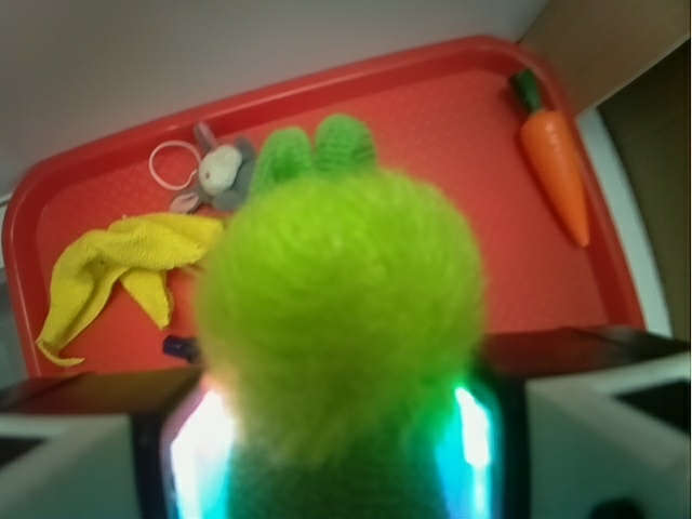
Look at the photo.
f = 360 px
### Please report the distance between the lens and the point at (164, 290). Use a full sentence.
The estimated depth of the point at (164, 290) from the camera is 23.0 centimeters.

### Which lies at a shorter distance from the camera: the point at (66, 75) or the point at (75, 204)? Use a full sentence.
Of the point at (66, 75) and the point at (75, 204), nearest the camera position is the point at (66, 75).

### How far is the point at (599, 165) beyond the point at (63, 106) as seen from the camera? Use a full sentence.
Seen from the camera, the point at (599, 165) lies further off than the point at (63, 106) by about 5.5 centimeters.

